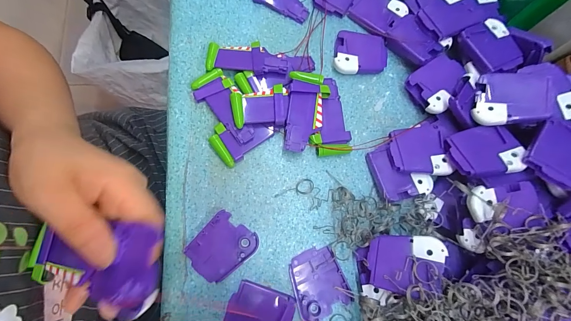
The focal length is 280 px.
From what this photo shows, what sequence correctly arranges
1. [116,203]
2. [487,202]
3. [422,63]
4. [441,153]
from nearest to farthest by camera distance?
[116,203] → [487,202] → [441,153] → [422,63]

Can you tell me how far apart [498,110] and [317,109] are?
0.172 meters

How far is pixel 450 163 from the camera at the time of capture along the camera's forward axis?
286 millimetres

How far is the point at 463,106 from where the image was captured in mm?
287

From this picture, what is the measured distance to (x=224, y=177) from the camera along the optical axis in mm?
296

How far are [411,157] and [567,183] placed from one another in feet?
0.401

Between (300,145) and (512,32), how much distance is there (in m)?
0.264

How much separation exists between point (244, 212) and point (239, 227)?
0.64 inches

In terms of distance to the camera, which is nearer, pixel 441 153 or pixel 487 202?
pixel 487 202

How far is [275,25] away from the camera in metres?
0.342

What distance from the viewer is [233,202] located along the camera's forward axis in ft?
0.954

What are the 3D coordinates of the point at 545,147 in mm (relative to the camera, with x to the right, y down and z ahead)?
(232, -11, 259)

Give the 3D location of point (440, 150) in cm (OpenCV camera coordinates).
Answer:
(15.6, -1.0, 29.0)

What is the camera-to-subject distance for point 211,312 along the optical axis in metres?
0.266

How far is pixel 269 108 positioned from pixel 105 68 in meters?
0.562

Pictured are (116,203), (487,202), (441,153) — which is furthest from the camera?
(441,153)

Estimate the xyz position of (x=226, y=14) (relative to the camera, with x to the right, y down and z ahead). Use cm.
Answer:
(-7.2, -17.8, 34.1)

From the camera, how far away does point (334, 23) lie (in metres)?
0.349

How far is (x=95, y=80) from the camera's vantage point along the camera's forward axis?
674 mm

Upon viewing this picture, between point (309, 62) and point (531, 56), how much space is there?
227 mm

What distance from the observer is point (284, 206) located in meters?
0.295

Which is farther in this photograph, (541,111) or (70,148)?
(541,111)

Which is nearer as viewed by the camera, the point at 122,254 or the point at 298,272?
the point at 122,254
